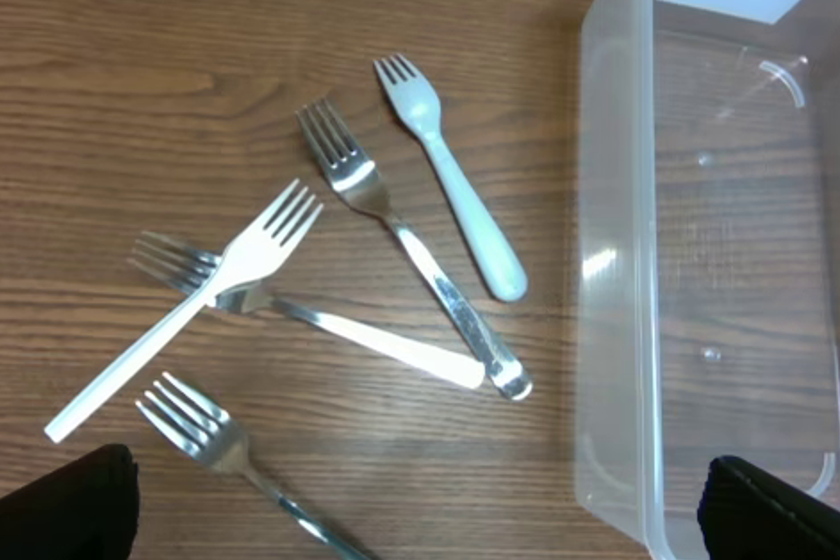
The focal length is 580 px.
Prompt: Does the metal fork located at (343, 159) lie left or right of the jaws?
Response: Left.

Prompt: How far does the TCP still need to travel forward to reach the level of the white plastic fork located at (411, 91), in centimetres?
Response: Approximately 27 centimetres.

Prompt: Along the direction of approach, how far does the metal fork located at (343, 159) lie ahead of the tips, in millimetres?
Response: Approximately 239 millimetres.

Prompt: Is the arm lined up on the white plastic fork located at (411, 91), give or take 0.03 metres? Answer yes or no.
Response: Yes.

